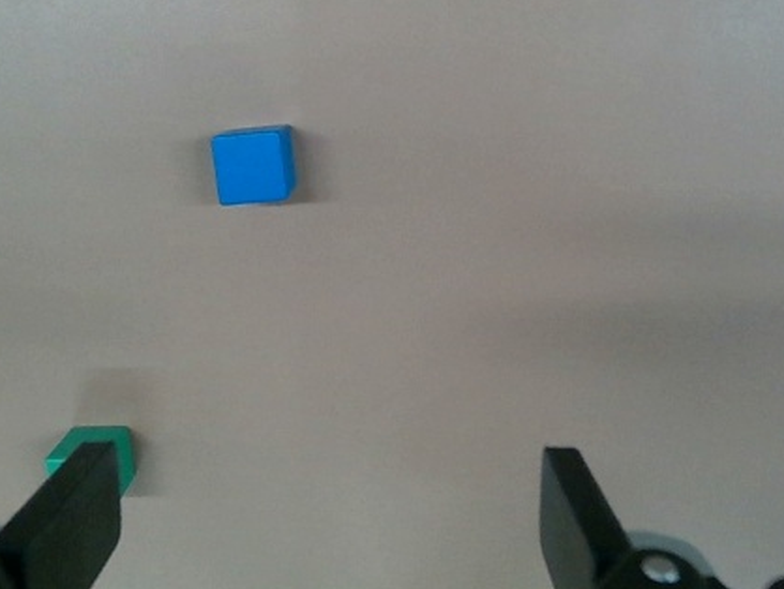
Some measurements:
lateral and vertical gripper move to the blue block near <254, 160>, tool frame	left: 78 millimeters, up: 48 millimeters
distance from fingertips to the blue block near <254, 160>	365 millimeters
